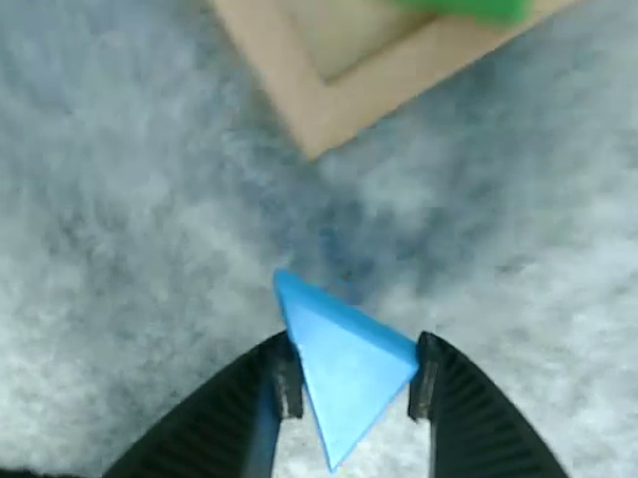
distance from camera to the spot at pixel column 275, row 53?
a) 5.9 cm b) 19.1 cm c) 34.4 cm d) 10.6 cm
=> d) 10.6 cm
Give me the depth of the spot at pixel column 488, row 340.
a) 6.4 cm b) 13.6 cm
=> b) 13.6 cm
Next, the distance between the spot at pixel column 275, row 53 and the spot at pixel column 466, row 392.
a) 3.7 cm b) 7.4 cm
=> b) 7.4 cm
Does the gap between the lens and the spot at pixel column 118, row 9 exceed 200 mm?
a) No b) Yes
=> a) No
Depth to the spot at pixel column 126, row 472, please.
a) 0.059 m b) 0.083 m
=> b) 0.083 m
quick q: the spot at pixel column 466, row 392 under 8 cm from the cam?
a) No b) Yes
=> a) No
